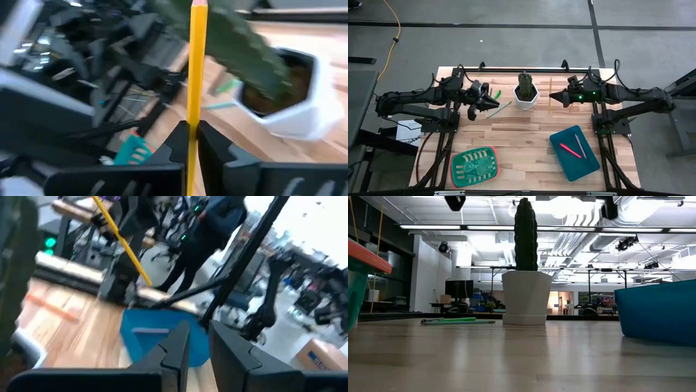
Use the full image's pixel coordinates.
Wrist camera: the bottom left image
The depth gap between the point at (32, 283) and the farther point at (347, 234) is 260.1cm.
Given the point at (325, 229) and the point at (3, 253), the farther one from the lens is the point at (325, 229).
Along the camera's viewing axis, the point at (282, 350) is 283.4cm out.
Between the point at (73, 322) and the point at (282, 350), the distance is 304.0cm.
The range from the camera to the point at (8, 313) is 21.1cm.
Relative to the camera, the point at (73, 322) sits at a depth of 55.3cm.
Going straight from the point at (3, 253) to the point at (325, 229) covers 442.9cm.
